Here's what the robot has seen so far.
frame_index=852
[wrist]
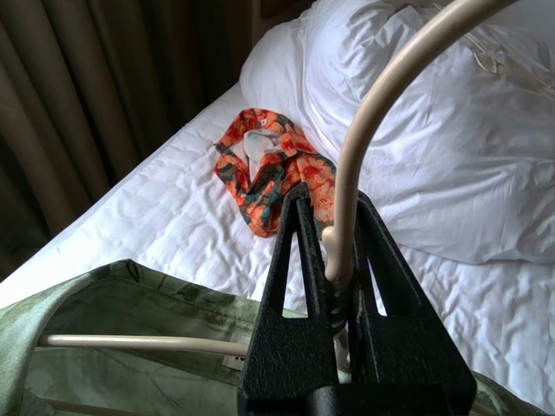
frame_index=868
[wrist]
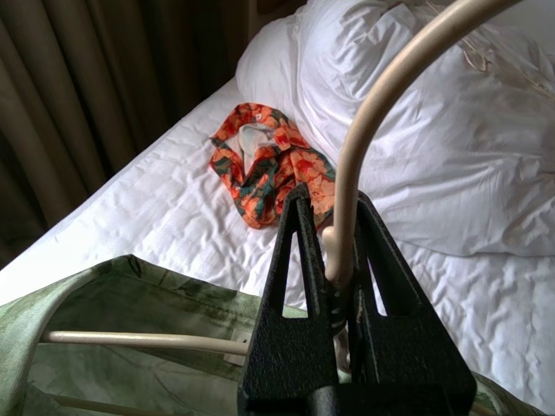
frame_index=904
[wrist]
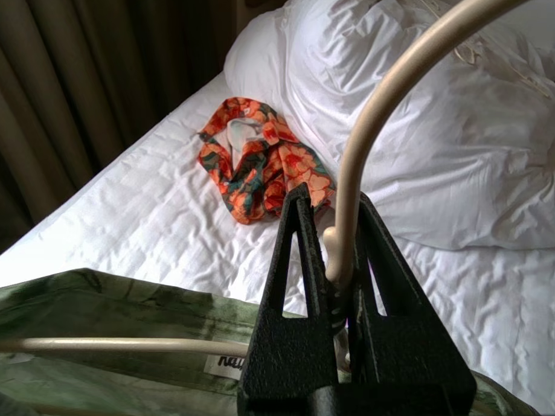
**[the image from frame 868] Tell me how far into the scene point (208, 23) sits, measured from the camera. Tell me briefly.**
Estimated at 1.89 m.

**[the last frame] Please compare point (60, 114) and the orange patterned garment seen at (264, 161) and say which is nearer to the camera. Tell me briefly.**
The orange patterned garment seen at (264, 161) is closest.

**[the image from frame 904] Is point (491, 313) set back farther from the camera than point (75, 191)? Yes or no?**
no

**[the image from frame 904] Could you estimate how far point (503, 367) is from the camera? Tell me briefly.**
I'd say 0.67 m.

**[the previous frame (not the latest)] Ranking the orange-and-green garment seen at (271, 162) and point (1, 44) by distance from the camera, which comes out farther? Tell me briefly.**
Farther: point (1, 44)

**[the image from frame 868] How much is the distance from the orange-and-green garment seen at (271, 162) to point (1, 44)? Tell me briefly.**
Roughly 1.00 m.

